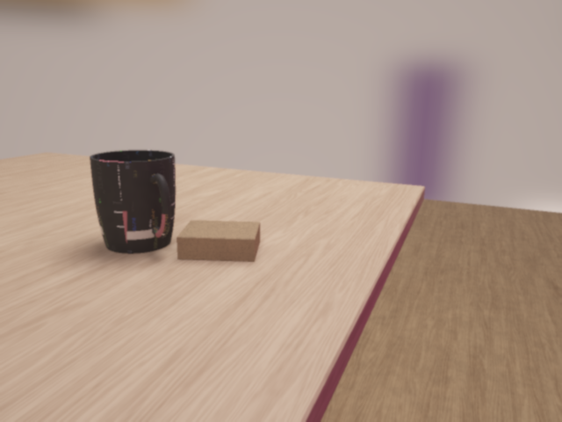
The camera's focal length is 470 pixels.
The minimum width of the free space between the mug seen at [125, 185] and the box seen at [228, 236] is 1.1 centimetres.
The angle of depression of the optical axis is 15 deg.
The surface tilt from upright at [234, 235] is 88 deg.
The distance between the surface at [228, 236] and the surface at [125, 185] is 12.4 centimetres.
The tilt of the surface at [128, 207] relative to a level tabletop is 87 deg.
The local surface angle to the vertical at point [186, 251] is 0 deg.
